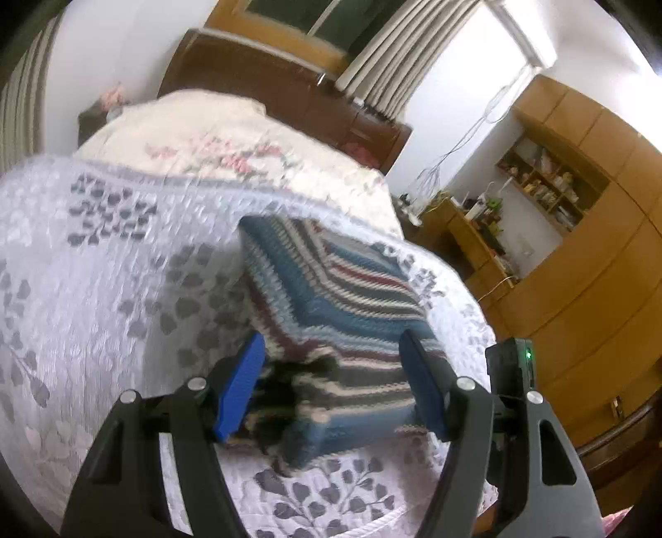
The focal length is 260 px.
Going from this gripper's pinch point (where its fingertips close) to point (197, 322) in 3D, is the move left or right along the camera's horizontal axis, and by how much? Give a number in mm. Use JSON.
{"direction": "left", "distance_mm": 147}

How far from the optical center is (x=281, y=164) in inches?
40.41

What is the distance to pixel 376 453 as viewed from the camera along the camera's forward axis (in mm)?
243

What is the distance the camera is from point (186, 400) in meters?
0.064

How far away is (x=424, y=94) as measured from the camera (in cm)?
153.6

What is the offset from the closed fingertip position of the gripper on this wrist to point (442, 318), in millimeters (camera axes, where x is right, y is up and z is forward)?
(222, -59, 352)

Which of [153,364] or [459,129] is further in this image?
[459,129]

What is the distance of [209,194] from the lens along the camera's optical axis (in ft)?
1.243

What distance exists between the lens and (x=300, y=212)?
17.56 inches

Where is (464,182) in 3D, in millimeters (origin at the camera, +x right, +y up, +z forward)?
(1367, 942, 2295)

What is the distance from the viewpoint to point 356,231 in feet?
1.582

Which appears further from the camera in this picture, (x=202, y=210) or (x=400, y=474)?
(x=202, y=210)

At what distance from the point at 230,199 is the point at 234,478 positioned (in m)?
0.394

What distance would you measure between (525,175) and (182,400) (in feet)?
9.478

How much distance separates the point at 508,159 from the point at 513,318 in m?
1.724

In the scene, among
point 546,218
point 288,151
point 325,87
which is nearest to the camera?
point 288,151

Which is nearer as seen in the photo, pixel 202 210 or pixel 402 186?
pixel 202 210

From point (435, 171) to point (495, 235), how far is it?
37.76 inches

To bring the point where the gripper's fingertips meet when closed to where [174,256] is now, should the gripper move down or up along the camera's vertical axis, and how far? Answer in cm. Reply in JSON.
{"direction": "up", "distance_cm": 5.5}

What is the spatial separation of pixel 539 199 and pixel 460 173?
0.880m

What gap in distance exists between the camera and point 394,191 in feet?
7.356

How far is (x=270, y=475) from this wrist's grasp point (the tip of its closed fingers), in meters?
0.172

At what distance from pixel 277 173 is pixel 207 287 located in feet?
2.689

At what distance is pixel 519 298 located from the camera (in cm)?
152.2

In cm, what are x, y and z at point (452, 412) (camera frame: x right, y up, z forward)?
(4.0, -4.7, 6.9)

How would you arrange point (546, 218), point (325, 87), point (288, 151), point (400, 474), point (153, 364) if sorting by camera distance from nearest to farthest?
point (153, 364) → point (400, 474) → point (288, 151) → point (325, 87) → point (546, 218)

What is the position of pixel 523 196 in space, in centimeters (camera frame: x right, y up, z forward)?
(196.8, 79.0, 201.6)
